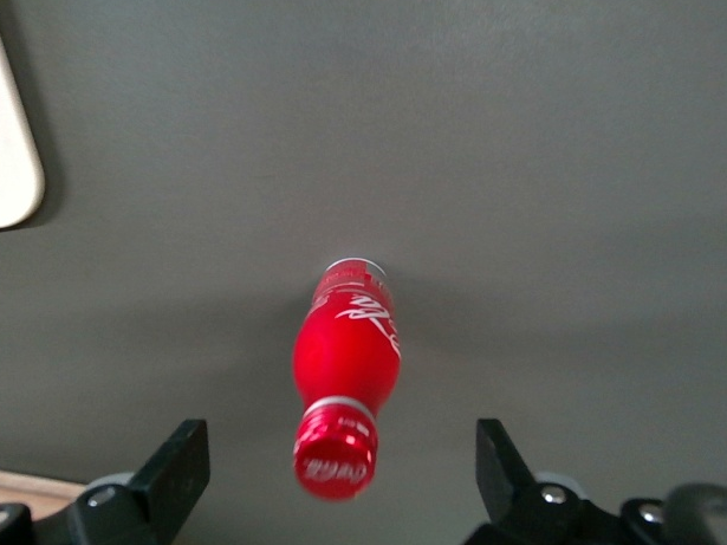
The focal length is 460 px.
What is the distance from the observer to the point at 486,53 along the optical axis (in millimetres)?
276

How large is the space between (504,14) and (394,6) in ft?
0.217

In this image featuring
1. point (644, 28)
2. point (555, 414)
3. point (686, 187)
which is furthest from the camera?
point (555, 414)

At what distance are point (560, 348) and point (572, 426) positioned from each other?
6.6 centimetres

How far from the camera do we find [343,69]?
278mm

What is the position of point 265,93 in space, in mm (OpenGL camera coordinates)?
(-61, 111, -281)

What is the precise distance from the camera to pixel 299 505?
1.167 feet

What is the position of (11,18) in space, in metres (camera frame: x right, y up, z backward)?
(-0.210, 0.152, -0.271)

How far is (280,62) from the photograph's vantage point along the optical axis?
0.908 feet

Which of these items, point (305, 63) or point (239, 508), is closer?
point (305, 63)

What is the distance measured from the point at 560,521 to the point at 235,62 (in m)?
0.285

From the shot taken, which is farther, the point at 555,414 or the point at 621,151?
the point at 555,414

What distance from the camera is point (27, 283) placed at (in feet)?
1.020

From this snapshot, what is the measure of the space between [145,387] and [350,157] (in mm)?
220

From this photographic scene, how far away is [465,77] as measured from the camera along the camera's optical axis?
0.915 ft

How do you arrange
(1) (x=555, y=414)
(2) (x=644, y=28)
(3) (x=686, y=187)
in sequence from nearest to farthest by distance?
(2) (x=644, y=28)
(3) (x=686, y=187)
(1) (x=555, y=414)

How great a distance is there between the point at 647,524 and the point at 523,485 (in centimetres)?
2.4

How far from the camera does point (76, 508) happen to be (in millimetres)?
94

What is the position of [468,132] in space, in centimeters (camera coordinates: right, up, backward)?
(6.6, 8.8, -28.7)

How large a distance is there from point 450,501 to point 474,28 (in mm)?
338

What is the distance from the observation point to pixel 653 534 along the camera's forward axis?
0.268 ft

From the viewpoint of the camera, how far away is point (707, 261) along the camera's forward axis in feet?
1.012
